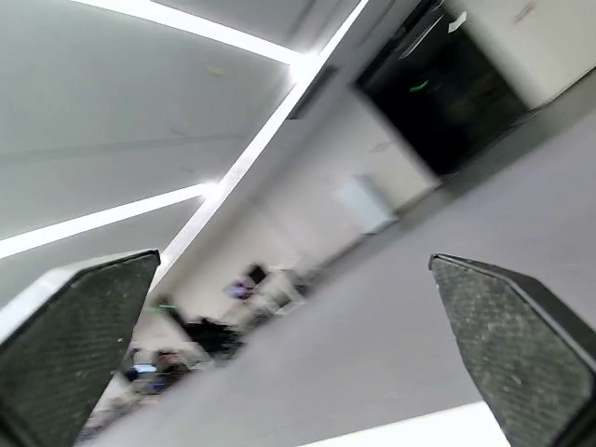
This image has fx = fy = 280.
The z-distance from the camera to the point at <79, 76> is one hundred sixty-eight centimetres.
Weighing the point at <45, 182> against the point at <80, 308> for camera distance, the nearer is the point at <80, 308>.
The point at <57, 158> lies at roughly one hundred ninety-eight centimetres from the camera.
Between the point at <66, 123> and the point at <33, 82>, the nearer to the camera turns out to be the point at <33, 82>.
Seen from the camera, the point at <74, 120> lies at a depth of one hundred eighty-five centimetres.
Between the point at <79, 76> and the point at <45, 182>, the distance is eighty-six centimetres.
